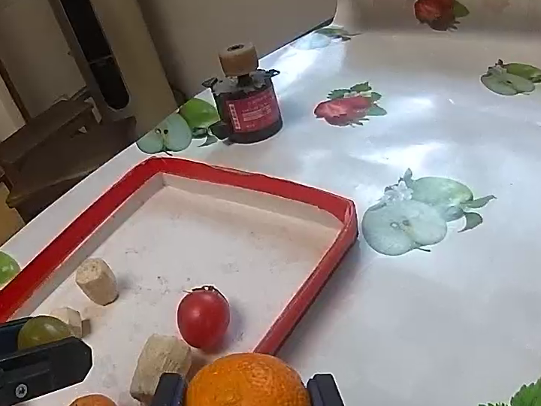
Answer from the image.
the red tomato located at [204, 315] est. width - 1.2 inches
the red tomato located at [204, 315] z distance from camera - 10.4 inches
